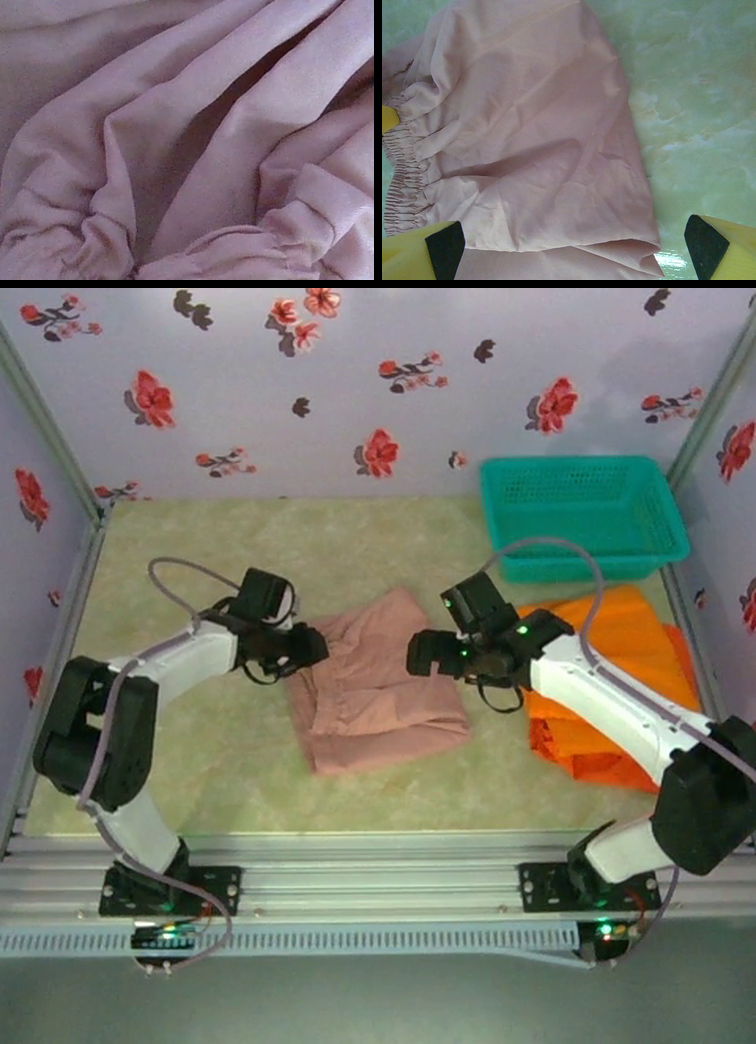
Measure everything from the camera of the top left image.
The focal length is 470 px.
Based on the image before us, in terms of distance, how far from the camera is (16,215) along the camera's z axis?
94 millimetres

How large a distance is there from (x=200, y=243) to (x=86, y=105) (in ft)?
0.121

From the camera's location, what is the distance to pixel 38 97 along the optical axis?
0.102 meters

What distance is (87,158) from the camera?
0.326ft

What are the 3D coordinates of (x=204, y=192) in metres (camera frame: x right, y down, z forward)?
(0.004, 0.012, 0.105)

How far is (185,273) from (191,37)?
0.170ft

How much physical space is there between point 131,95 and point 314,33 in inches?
1.72

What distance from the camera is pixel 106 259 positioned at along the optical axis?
94 millimetres

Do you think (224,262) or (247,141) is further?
(247,141)

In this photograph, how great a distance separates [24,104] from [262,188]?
57 mm

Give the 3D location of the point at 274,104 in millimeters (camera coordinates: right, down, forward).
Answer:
(20, -8, 105)

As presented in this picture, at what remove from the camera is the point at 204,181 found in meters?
0.105

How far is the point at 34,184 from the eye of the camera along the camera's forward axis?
0.096 metres

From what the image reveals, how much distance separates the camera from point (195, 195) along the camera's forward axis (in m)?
0.104

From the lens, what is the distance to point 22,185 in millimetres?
97

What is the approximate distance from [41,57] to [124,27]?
0.063ft

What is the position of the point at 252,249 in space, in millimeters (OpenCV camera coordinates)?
(13, 21, 86)

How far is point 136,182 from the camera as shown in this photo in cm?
10.6
